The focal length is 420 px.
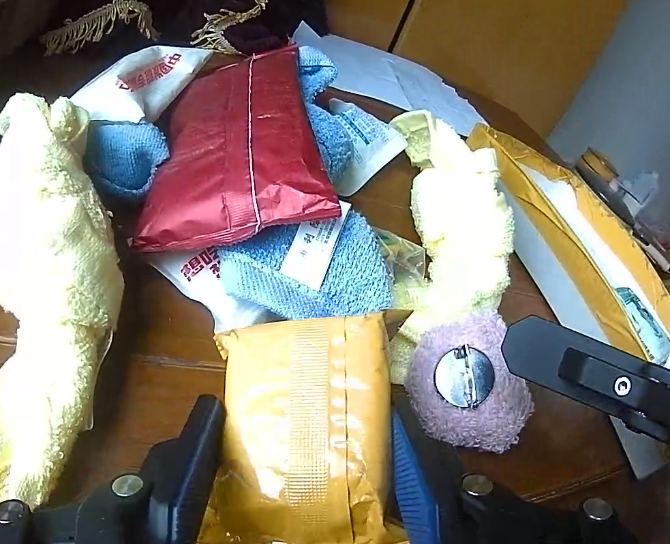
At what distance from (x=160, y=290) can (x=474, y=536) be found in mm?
137

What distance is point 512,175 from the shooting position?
0.29m

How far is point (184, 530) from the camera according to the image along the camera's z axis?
2.57 inches

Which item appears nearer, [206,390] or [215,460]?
[215,460]

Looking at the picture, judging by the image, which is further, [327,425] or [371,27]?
[371,27]

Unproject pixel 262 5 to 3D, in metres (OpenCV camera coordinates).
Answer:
(-0.071, -0.285, 0.378)

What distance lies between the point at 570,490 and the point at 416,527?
140 millimetres

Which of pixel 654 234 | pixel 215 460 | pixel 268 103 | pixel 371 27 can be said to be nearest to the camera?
pixel 215 460

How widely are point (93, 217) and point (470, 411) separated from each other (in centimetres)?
15.0

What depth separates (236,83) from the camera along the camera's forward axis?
0.680 ft

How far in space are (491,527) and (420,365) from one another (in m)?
0.09

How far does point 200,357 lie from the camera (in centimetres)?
14.2

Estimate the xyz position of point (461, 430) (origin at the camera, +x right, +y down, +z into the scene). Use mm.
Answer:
(47, 57, 142)

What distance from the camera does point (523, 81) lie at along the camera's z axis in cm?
72.5

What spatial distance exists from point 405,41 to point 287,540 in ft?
2.42

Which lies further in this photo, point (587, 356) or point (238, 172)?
point (238, 172)

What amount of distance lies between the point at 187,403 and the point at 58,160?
9.6cm

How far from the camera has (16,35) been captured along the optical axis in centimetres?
25.2

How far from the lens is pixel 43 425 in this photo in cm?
8.6

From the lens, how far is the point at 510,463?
16.0 centimetres

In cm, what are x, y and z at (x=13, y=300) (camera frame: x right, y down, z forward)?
(-9.6, 0.7, 10.0)

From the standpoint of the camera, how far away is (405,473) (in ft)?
0.29

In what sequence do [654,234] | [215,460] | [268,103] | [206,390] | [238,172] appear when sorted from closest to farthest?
[215,460]
[206,390]
[238,172]
[268,103]
[654,234]
